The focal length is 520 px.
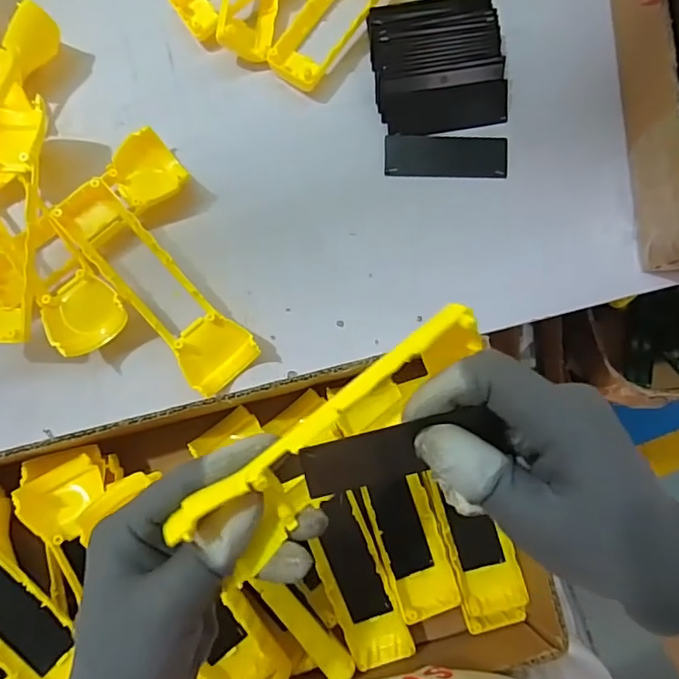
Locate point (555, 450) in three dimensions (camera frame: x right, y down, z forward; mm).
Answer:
(82, 42, 203)

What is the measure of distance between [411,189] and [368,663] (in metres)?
0.34

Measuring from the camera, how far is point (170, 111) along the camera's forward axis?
39.3cm

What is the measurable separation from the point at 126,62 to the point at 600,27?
1.214 ft

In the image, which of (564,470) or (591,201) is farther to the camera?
(591,201)

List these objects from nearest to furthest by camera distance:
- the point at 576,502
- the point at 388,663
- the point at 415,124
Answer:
the point at 576,502, the point at 388,663, the point at 415,124

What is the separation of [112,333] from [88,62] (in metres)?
0.22

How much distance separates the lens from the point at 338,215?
1.272 ft

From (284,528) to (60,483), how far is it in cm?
19.8

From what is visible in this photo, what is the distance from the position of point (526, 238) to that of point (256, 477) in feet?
0.95

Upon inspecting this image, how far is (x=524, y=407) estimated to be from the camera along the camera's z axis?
0.20m

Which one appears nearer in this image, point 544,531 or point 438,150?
point 544,531

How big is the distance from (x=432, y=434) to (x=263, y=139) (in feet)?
0.92

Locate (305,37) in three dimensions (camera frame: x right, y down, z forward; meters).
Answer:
(-0.027, -0.234, 0.401)

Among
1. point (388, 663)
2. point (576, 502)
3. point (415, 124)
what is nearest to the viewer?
point (576, 502)

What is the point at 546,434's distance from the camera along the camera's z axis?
204 millimetres

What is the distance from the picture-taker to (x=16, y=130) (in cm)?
35.8

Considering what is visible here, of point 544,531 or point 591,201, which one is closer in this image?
point 544,531

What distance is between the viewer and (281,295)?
382mm

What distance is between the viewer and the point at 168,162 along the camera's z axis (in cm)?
37.8

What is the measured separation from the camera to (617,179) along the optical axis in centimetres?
41.1

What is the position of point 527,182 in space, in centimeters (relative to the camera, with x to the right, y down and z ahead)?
(14.4, -12.1, 40.8)

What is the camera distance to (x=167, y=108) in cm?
39.4
